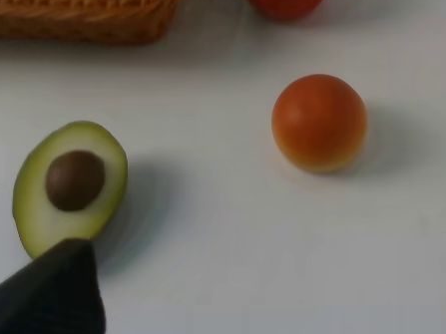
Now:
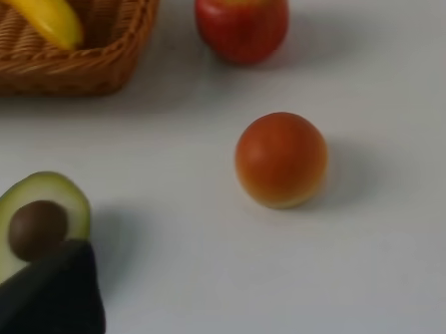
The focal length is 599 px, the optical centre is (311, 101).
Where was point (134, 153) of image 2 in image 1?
[170, 105]
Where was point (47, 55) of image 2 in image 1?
[85, 1]
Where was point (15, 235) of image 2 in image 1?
[52, 184]
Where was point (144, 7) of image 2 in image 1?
out of view
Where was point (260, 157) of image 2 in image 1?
[299, 120]
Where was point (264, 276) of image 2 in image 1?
[298, 239]
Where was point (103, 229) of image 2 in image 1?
[138, 182]
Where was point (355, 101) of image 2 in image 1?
[397, 64]
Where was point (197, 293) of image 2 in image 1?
[230, 252]
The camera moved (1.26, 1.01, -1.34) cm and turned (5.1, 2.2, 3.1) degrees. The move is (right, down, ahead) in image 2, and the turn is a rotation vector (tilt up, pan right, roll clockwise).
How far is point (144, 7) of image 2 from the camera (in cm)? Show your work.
Same point in image 1: out of view, so can't triangulate
Estimated depth ≈ 46.5 cm
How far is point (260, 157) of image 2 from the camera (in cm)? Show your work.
Same point in image 1: (299, 120)
Lens distortion: small
Without the rotation = (299, 120) rotated by (-5.1, -2.2, -3.1) degrees = (278, 175)
Shift in x = 278 - 260 = 18 px
Pixels from centre = 278 - 311 = -33 px
Depth = (focal length * move right - pixels from centre * move ahead) / shift = (599 * 1.26 - (-33) * (-1.34)) / 18 = (754.74 - 44.22) / 18 = 710.52 / 18 = 39.5 cm
